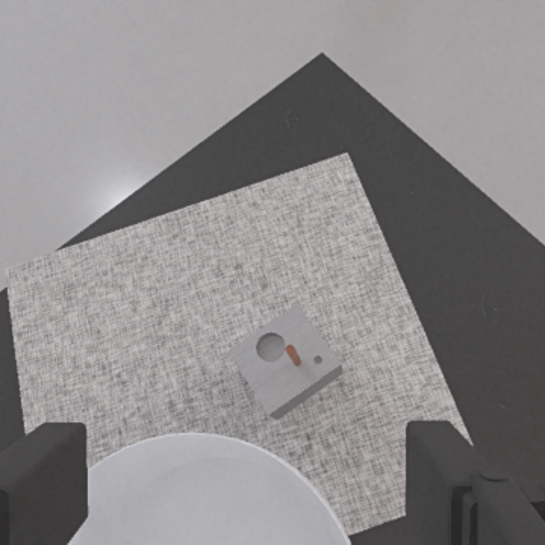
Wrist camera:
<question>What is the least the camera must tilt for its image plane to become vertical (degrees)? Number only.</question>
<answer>69</answer>
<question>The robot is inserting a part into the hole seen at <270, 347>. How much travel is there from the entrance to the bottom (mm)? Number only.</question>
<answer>13</answer>
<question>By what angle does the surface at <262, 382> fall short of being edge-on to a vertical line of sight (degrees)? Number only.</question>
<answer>90</answer>
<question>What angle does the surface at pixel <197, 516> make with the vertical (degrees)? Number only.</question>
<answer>90</answer>
